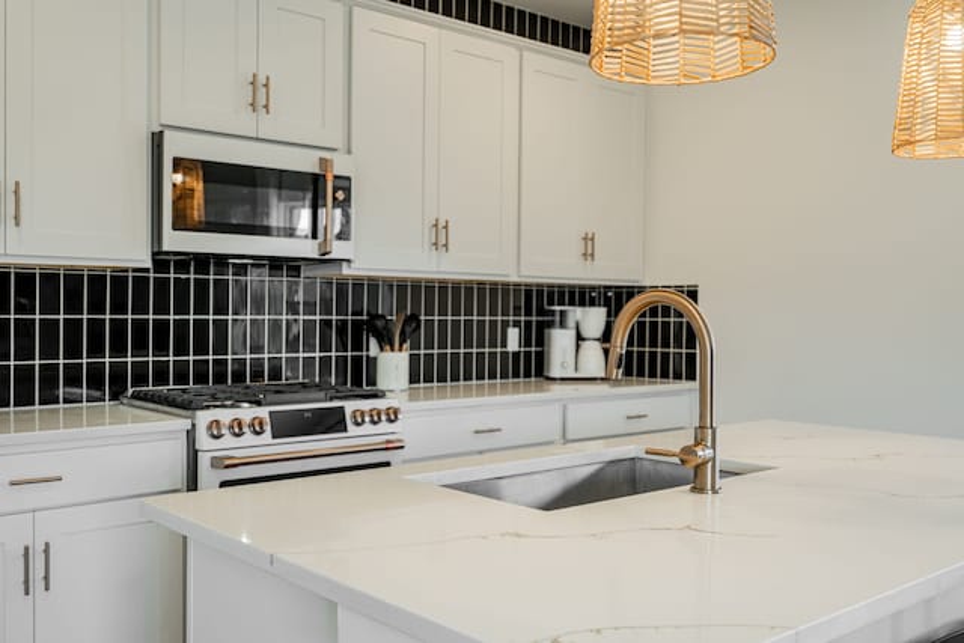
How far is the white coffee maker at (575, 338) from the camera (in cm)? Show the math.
Opposite edges: (575, 305), (575, 378)
Physical size ≈ 33.9 cm
Size in the image = 378 − 305 = 73 px
Focal length ≈ 920 px
Depth = focal length × physical size / size in the image = 920 × 33.9 / 73 = 427.2 cm
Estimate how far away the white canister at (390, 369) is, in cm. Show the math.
Opposite edges: (392, 351), (392, 391)
Physical size ≈ 16.1 cm
Size in the image = 391 − 351 = 40 px
Depth = focal length × physical size / size in the image = 920 × 16.1 / 40 = 370.3 cm
